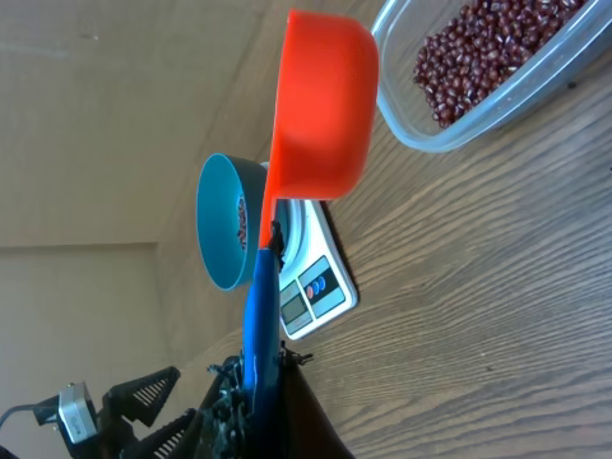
Question: Tell me the distance from the camera to the point at (237, 207). Answer in centimetres. Reply in plain English.
Answer: It's 57.7cm away.

Question: Tell me the distance from the camera to the point at (422, 310). Answer in centimetres. Reply in plain English.
Answer: It's 37.7cm away.

Question: Tell me the distance from the camera to the point at (214, 184). Answer in centimetres. Reply in plain English.
Answer: It's 54.8cm away.

Question: Tell me the distance from the camera to the point at (232, 182). Answer in centimetres. Reply in plain English.
Answer: It's 55.2cm away.

Question: Tell me the distance from the camera to the point at (83, 55). Answer in centimetres. Reply in plain English.
Answer: It's 55.9cm away.

Question: Tell me the distance from the camera to the point at (417, 126). Answer in centimetres. Reply in plain English.
Answer: It's 30.0cm away.

